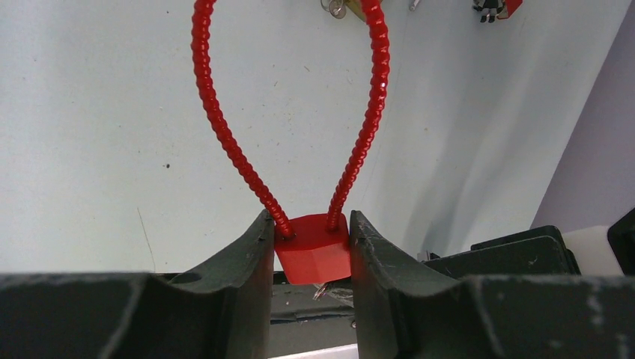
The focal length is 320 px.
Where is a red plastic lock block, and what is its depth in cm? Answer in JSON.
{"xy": [314, 254], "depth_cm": 13.5}
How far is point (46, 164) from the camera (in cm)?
26.5
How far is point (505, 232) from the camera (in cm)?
60.2
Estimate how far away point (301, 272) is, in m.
0.14
